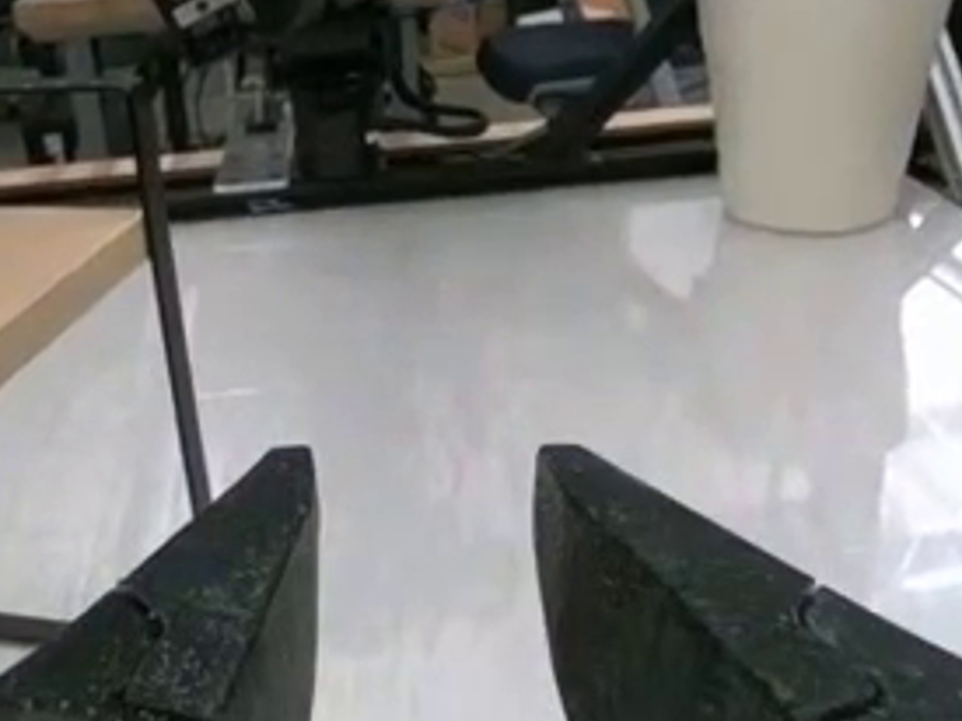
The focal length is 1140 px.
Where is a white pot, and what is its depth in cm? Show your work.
Pixel: (820, 47)
Endpoints: (716, 97), (930, 87)
Size in the image = √((930 − 716)² + (97 − 87)²) = 214 px
Actual size ≈ 11.7 cm
Distance = focal length × actual size ÷ size in the image = 1140 × 11.7 ÷ 214 = 62.3 cm
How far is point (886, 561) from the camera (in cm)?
39.5
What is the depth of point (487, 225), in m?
0.745
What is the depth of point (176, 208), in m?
0.807
